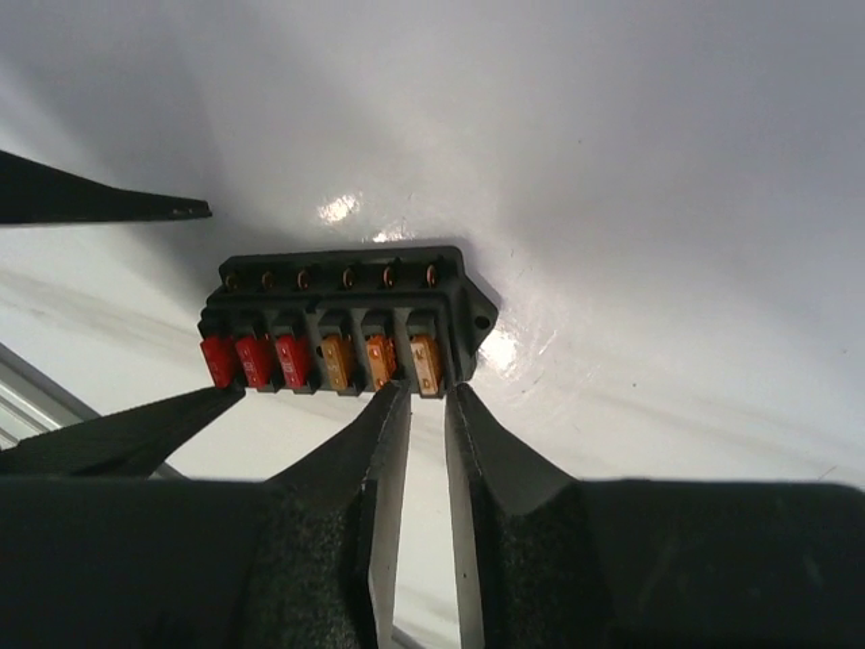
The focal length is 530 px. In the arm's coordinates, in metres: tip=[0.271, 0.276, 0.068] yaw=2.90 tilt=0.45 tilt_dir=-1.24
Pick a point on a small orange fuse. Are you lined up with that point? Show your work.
Small orange fuse: at (380, 345)
Going straight down, the gripper lands at: (438, 347)
Offset right in the image ≈ -0.019 m
Offset up in the image ≈ 0.001 m
Image right, in the arm's axes = (cos(yaw), sin(yaw)) = (cos(2.90), sin(2.90)) = (-0.971, 0.239)
Image up, in the arm's axes = (-sin(yaw), cos(yaw)) = (-0.239, -0.971)
Move = offset right × image right + offset up × image up = -0.019 × (-0.971, 0.239) + 0.001 × (-0.239, -0.971) = (0.018, -0.006) m
Target = tip + move = (0.271, 0.276) + (0.018, -0.006) = (0.289, 0.270) m
Length of the move = √(0.018² + (-0.006)²) = 0.019 m
Lined up (within 0.02 m)? 0.019 < 0.02, so yes
